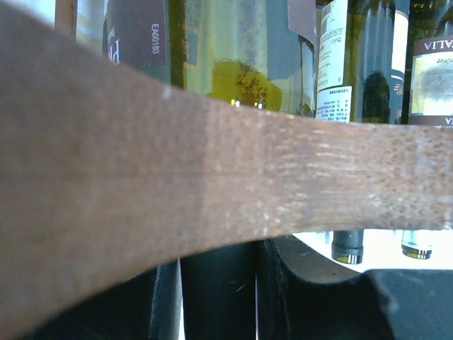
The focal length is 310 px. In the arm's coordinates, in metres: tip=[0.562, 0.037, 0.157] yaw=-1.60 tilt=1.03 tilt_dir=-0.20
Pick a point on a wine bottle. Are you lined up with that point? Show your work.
Wine bottle: at (356, 26)
Where the gripper would land, going straight down: (218, 209)
Error right in the picture: about 0.137 m
Error up in the picture: about 0.155 m
Picture right, in the arm's axes = (cos(yaw), sin(yaw)) = (cos(-1.60), sin(-1.60)) = (-0.029, -1.000)
Picture up, in the arm's axes = (-sin(yaw), cos(yaw)) = (1.000, -0.029)
Move = error right * picture right + error up * picture up = 0.137 * (-0.029, -1.000) + 0.155 * (1.000, -0.029) = (0.151, -0.141) m
Goal = tip + move = (0.562, 0.037) + (0.151, -0.141) = (0.713, -0.104) m
Length of the move = sqrt(0.151^2 + (-0.141)^2) = 0.207 m
Lined up (within 0.02 m)? 0.207 >= 0.02, so no
